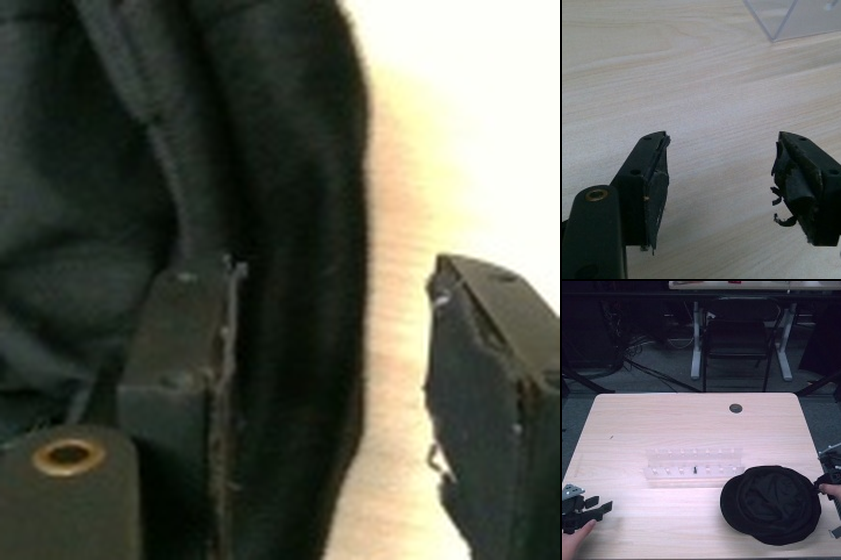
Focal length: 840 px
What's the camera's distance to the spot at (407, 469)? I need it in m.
0.176 meters
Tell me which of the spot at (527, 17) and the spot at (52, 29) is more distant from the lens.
the spot at (527, 17)
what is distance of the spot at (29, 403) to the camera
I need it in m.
0.130 meters
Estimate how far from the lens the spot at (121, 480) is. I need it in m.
0.067 meters
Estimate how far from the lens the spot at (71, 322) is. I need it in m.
0.136 meters
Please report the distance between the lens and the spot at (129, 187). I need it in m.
0.133 meters
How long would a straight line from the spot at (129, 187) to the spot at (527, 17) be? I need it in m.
0.082 meters
